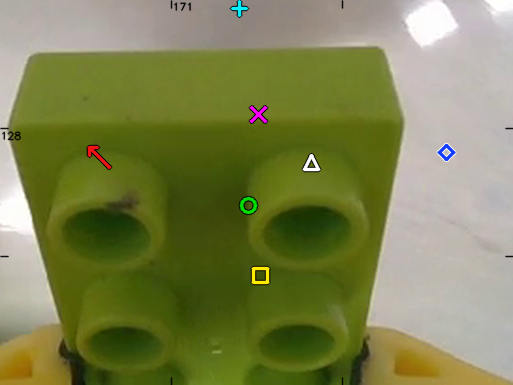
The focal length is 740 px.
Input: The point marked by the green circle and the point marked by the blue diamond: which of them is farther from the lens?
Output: the point marked by the blue diamond
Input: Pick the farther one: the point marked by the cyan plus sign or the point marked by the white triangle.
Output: the point marked by the cyan plus sign
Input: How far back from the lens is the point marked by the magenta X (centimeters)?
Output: 6.4cm
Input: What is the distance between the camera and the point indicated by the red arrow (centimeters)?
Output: 6.5cm
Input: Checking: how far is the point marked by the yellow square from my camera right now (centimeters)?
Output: 7.7cm
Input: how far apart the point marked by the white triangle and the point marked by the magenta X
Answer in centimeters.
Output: 0.6cm
